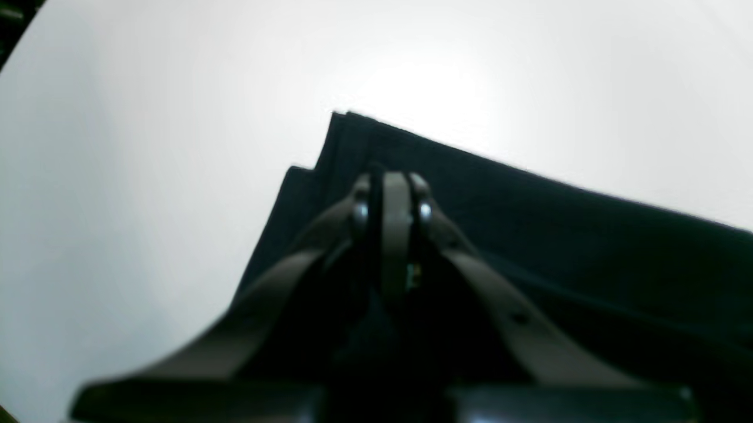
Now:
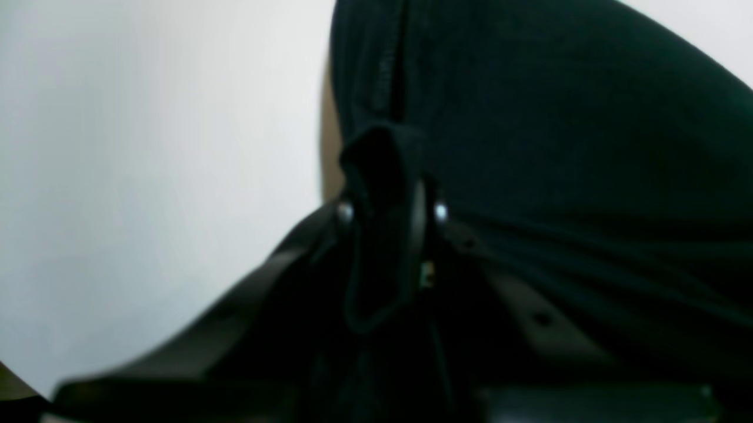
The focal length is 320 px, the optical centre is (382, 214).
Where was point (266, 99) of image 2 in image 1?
[237, 245]
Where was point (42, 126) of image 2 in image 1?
[77, 274]
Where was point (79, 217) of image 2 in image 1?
[100, 338]
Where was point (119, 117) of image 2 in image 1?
[132, 265]
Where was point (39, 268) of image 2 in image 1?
[68, 378]
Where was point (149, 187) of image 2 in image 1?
[152, 313]
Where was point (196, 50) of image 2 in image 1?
[187, 215]
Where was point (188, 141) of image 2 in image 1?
[181, 278]
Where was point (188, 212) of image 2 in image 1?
[180, 330]
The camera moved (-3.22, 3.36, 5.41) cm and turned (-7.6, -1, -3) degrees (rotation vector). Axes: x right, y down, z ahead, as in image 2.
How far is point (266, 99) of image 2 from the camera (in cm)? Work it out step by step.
Same point in image 1: (237, 245)
Lens distortion: small
Without the rotation = (237, 245) rotated by (7.6, 1, 3) degrees = (244, 195)
Disparity in y = 195 - 99 = 96 px
Pixels from centre = 195 - 214 = -19 px
Depth = (focal length * move down - pixels from centre * move ahead) / disparity = (320 * 3.36 - (-19) * 5.41) / 96 = (1075.2 - (-102.79)) / 96 = 1177.99 / 96 = 12.3 cm
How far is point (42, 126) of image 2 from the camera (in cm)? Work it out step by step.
Same point in image 1: (77, 274)
Lens distortion: too large to triangulate
Depth by eye ~ 11.6 cm
